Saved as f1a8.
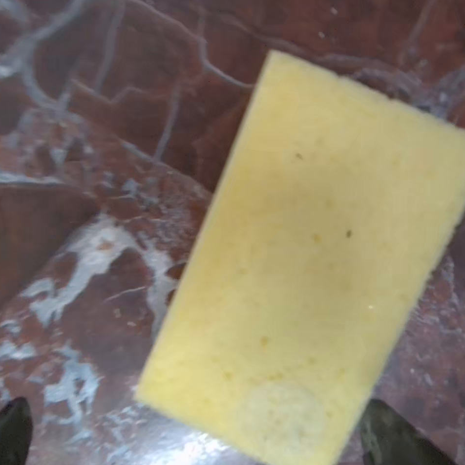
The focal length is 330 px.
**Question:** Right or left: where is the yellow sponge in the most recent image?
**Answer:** Right

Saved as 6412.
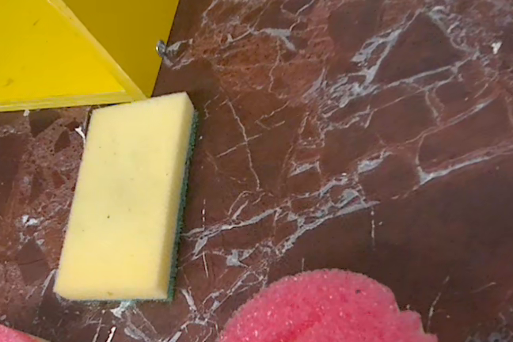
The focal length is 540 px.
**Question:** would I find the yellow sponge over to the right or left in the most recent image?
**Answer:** Left

